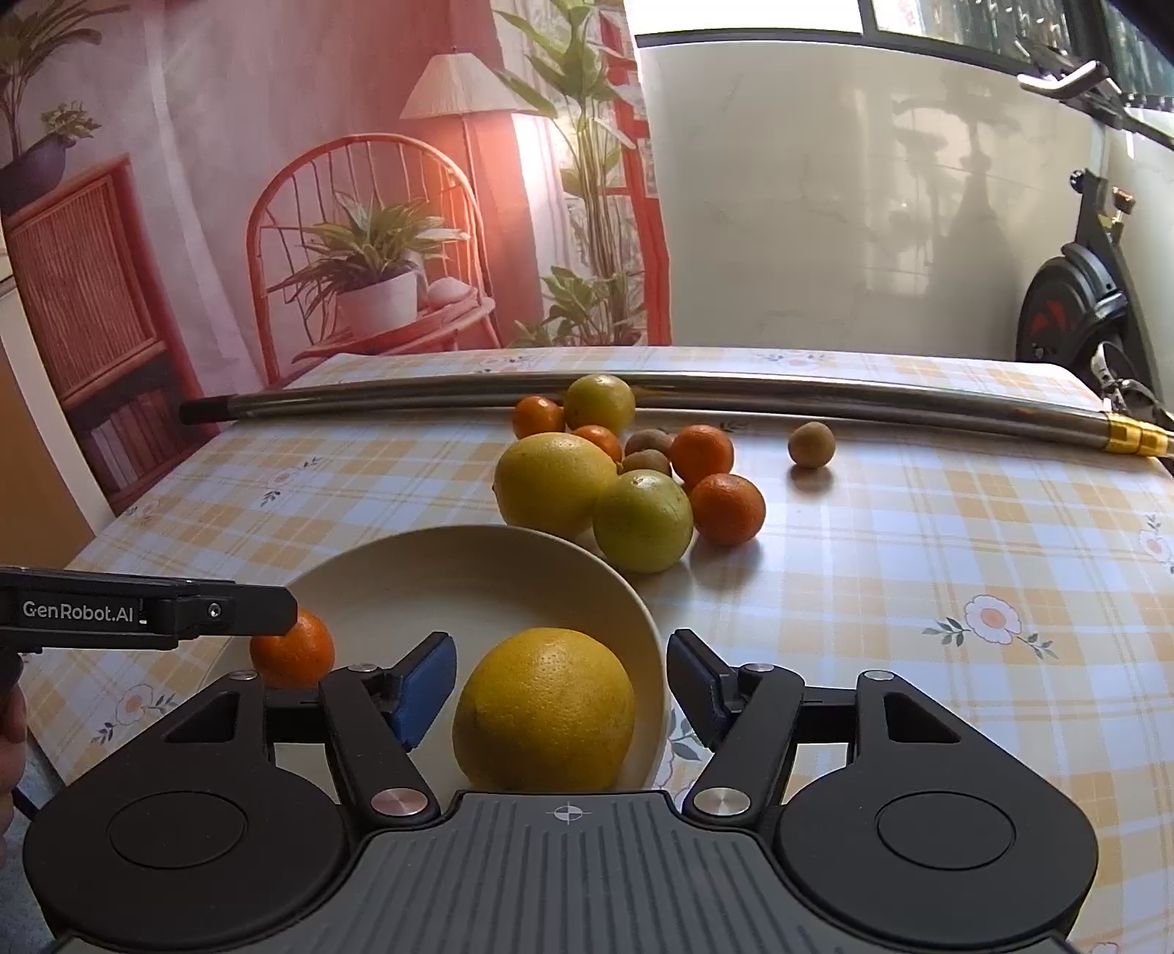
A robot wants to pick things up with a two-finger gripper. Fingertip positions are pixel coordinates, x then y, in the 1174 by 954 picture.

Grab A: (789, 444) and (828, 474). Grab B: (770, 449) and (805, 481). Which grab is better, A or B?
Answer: A

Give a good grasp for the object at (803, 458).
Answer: [[768, 441], [852, 476]]

